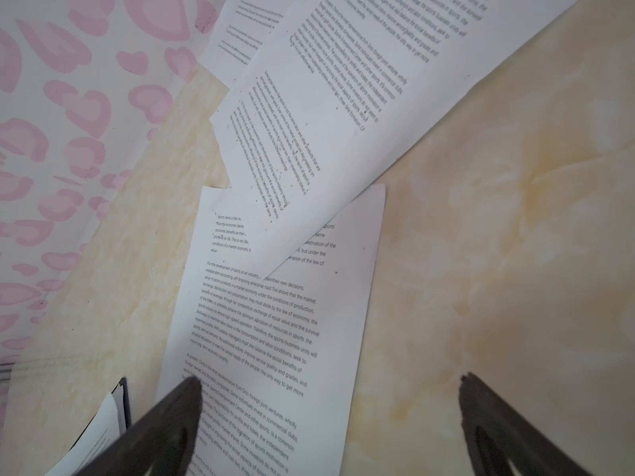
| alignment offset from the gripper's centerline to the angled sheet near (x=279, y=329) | Left 0.034 m, down 0.060 m |
